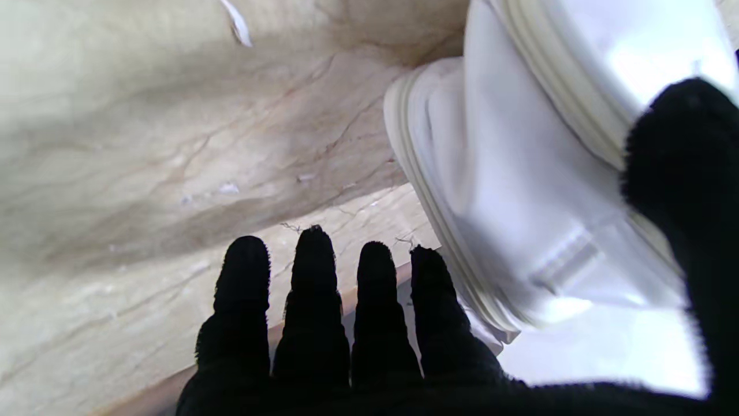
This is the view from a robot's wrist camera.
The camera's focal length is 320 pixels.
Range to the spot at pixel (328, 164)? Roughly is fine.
20cm.
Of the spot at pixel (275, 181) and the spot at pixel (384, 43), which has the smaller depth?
The spot at pixel (384, 43).
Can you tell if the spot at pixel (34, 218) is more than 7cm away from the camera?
Yes.
